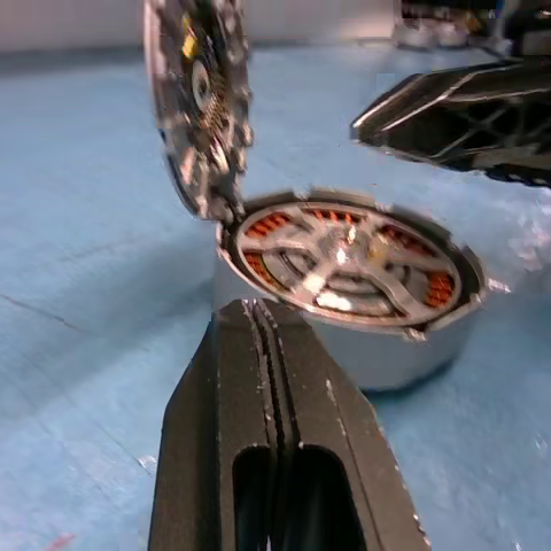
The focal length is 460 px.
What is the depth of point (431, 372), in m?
0.162
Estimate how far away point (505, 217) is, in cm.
28.4
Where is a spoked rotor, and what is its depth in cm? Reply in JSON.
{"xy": [349, 258], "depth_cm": 16.5}
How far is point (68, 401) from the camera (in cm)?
13.8
